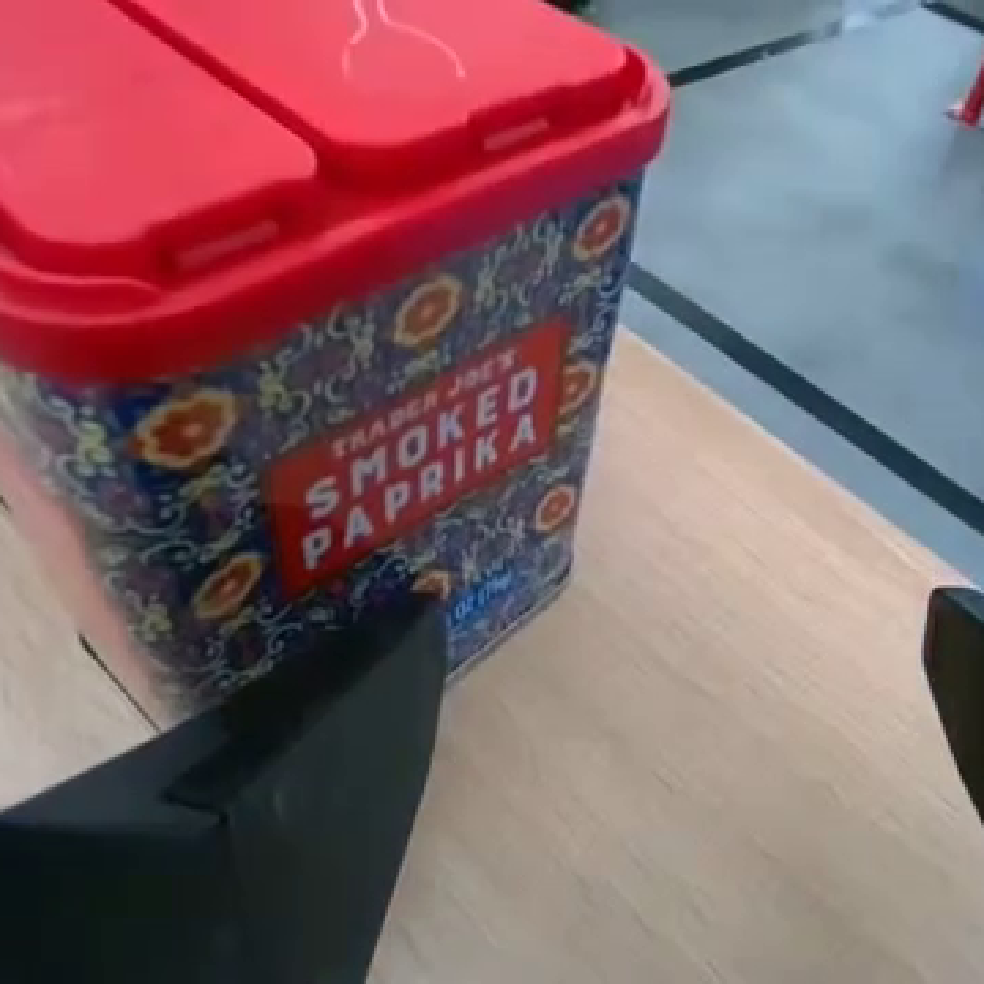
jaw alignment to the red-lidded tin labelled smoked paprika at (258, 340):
0.035 metres to the left and 0.044 metres up
